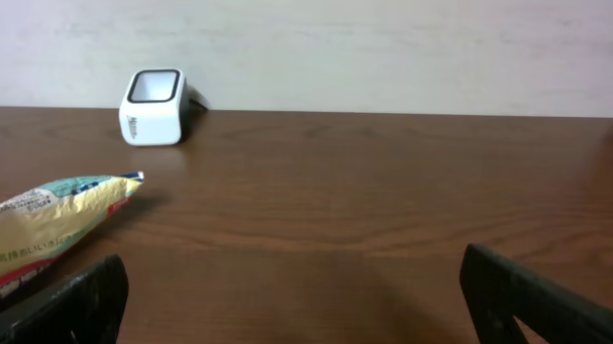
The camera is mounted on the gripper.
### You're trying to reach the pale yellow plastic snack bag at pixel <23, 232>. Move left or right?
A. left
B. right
A

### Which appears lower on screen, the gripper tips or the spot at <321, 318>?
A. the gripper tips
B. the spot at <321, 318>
B

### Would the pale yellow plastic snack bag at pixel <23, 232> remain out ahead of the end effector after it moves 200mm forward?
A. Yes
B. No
B

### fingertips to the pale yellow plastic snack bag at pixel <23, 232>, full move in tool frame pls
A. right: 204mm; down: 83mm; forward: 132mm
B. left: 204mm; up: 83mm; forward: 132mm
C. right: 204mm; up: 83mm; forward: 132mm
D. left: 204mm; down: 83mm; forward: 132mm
D

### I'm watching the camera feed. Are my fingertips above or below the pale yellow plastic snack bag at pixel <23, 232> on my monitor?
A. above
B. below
B

